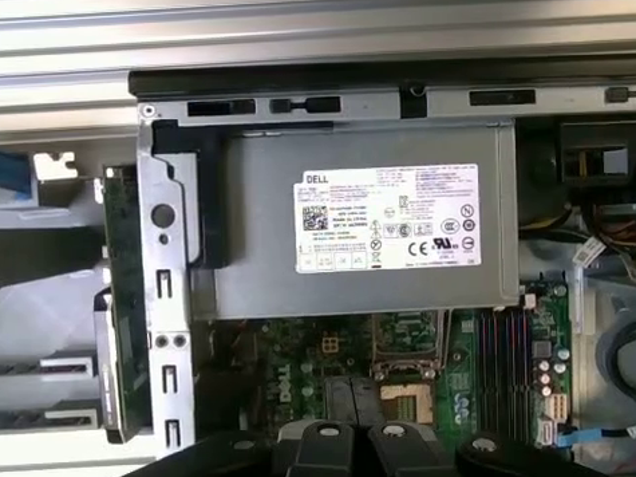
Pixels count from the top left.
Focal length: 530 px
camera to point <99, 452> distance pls Around 37.8 centimetres
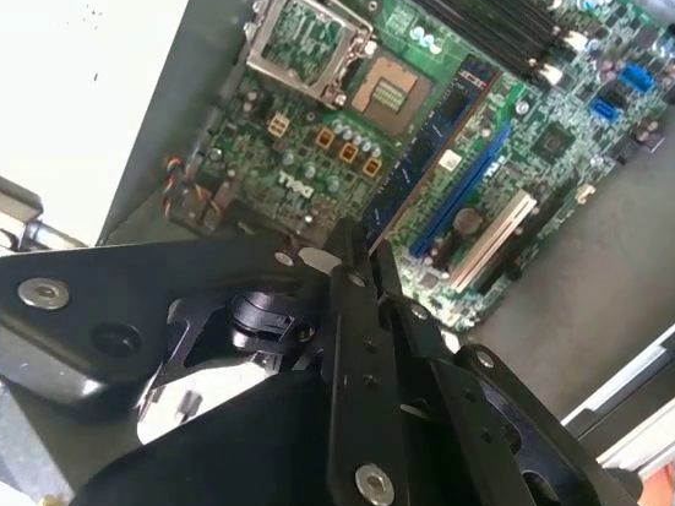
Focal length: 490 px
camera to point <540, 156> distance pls Around 32.7 centimetres
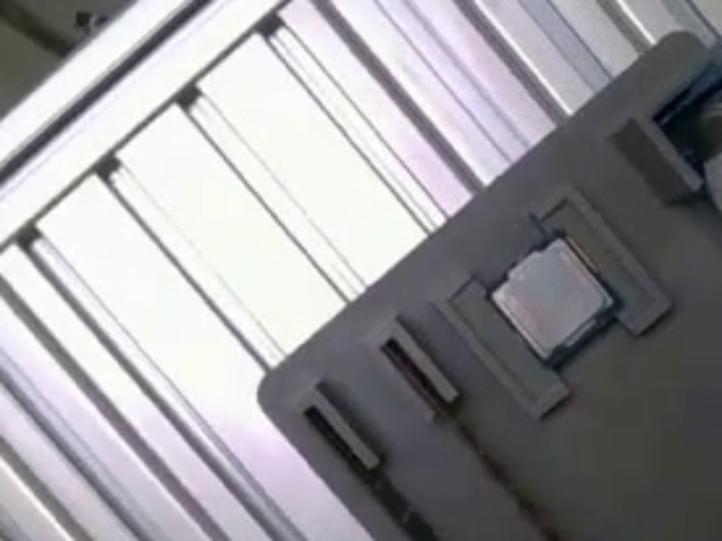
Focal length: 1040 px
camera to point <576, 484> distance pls Around 36.6 centimetres
